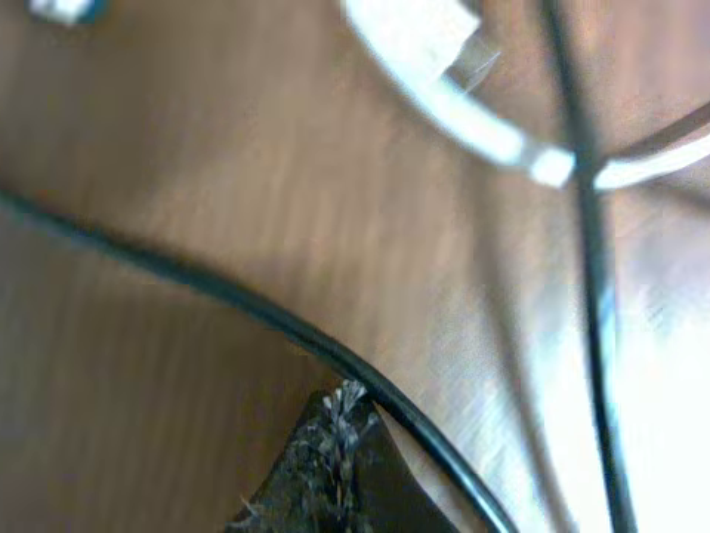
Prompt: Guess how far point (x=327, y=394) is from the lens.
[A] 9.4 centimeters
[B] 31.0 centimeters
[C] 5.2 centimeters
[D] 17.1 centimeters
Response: A

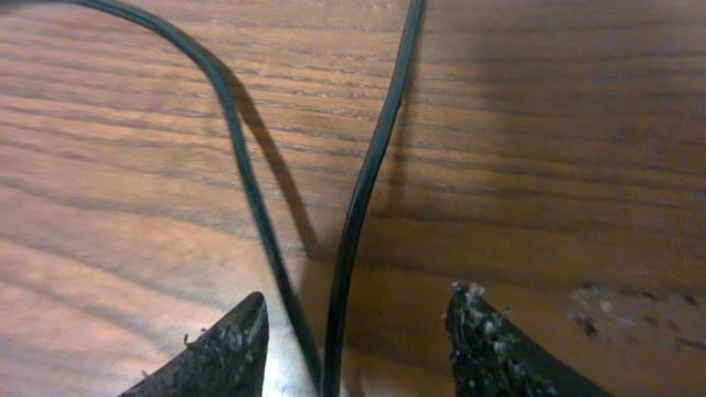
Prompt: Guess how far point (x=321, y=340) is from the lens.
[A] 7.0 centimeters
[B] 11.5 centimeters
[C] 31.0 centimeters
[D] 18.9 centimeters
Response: B

